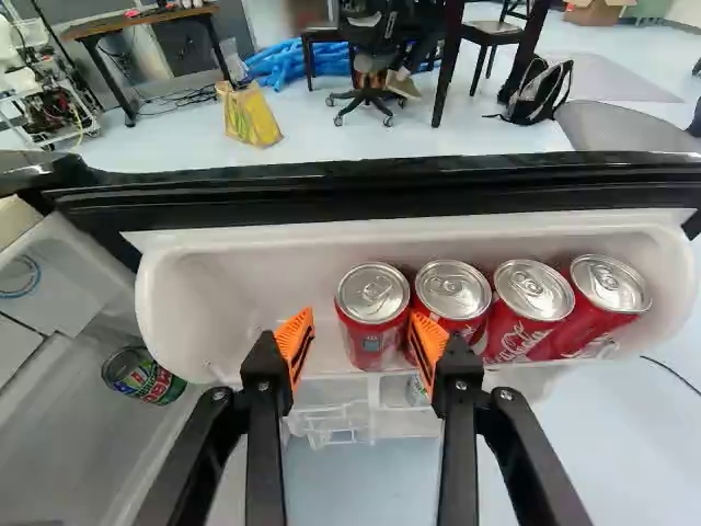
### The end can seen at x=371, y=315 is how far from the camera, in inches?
7 in

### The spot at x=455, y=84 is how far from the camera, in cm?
247 cm

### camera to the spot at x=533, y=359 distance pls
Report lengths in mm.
227 mm

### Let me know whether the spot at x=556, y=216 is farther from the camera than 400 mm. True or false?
False

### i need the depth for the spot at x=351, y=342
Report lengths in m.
0.21 m

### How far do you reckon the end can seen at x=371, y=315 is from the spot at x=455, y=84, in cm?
306 cm

